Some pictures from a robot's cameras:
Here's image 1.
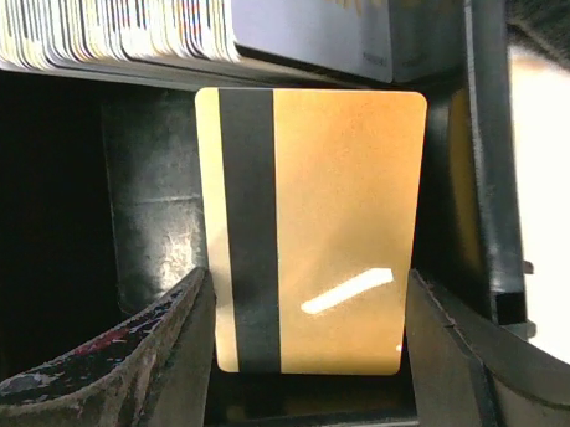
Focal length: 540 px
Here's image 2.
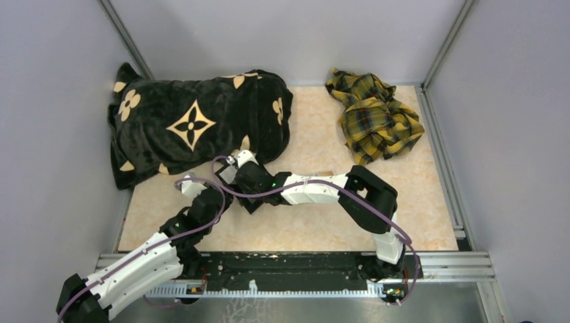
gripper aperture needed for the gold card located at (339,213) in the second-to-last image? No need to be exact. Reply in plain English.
Just about 5cm.
